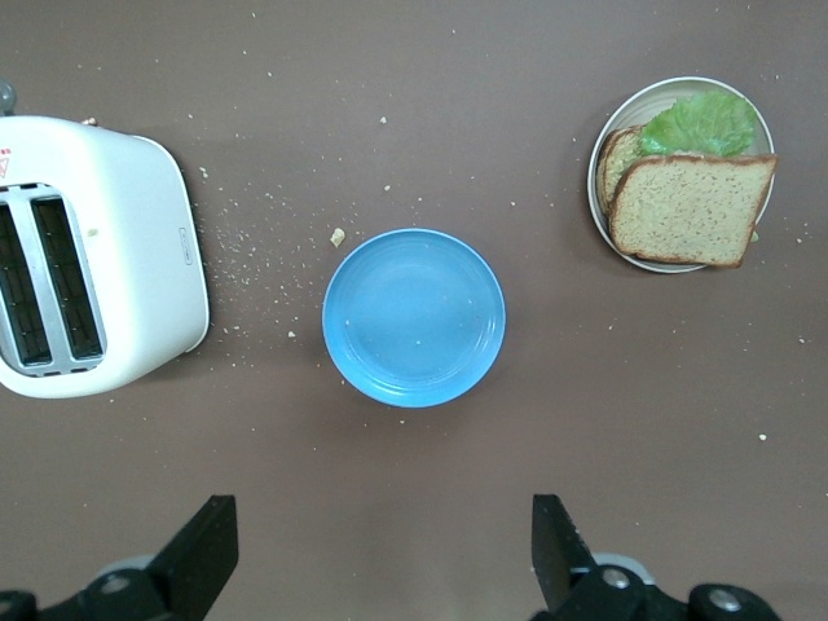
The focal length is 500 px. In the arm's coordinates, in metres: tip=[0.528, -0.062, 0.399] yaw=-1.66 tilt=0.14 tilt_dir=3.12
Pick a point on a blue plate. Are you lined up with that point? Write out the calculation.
Blue plate: at (415, 309)
Spot straight below the gripper: (405, 290)
Gap right in the image: about 0.011 m
Gap up in the image: about -0.023 m
Image right, in the arm's axes = (cos(yaw), sin(yaw)) = (cos(-1.66), sin(-1.66)) = (-0.089, -0.996)
Image up, in the arm's axes = (-sin(yaw), cos(yaw)) = (0.996, -0.089)
Move = gap right * image right + gap up * image up = 0.011 * (-0.089, -0.996) + (-0.023) * (0.996, -0.089) = (-0.024, -0.009) m
Goal = tip + move = (0.528, -0.062) + (-0.024, -0.009) = (0.504, -0.071) m
Length of the move = sqrt((-0.024)^2 + (-0.009)^2) = 0.026 m
Lined up (within 0.02 m)? 0.026 >= 0.02, so no
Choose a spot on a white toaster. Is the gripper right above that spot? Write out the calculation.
White toaster: at (105, 287)
Spot straight below the gripper: (405, 290)
Gap right in the image: about -0.231 m
Gap up in the image: about 0.035 m
Image right, in the arm's axes = (cos(yaw), sin(yaw)) = (cos(-1.66), sin(-1.66)) = (-0.089, -0.996)
Image up, in the arm's axes = (-sin(yaw), cos(yaw)) = (0.996, -0.089)
Move = gap right * image right + gap up * image up = -0.231 * (-0.089, -0.996) + 0.035 * (0.996, -0.089) = (0.055, 0.227) m
Goal = tip + move = (0.528, -0.062) + (0.055, 0.227) = (0.583, 0.165) m
Length of the move = sqrt(0.055^2 + 0.227^2) = 0.234 m
Lined up (within 0.02 m)? 0.234 >= 0.02, so no
